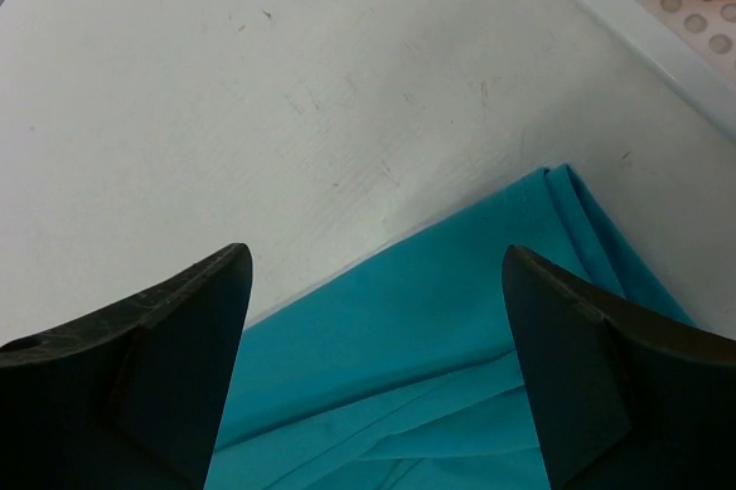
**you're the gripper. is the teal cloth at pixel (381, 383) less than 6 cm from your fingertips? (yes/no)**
no

